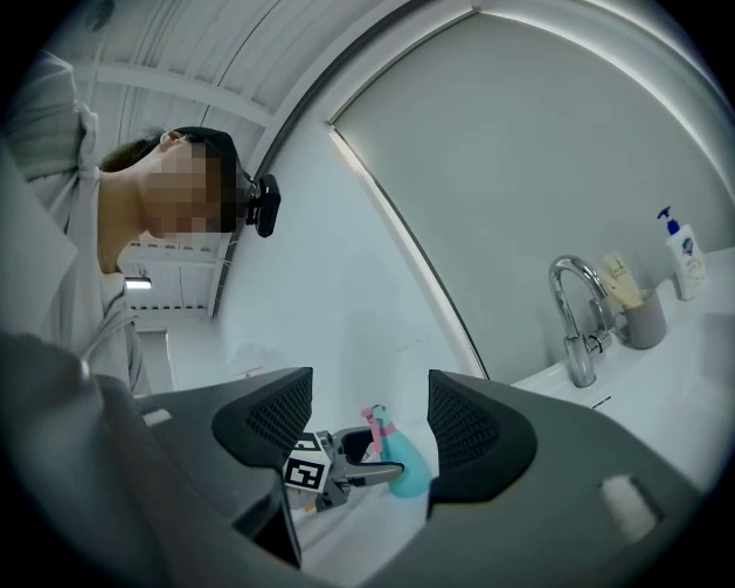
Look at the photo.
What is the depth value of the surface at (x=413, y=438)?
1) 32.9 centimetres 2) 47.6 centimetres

2

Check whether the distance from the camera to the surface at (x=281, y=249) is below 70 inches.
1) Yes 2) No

1

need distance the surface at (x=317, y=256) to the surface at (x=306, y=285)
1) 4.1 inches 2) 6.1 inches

2

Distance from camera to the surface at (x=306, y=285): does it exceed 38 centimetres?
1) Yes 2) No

1

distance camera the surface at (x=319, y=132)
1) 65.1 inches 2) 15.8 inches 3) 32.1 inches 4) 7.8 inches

3

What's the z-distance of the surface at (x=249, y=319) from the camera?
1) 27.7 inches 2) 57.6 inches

2

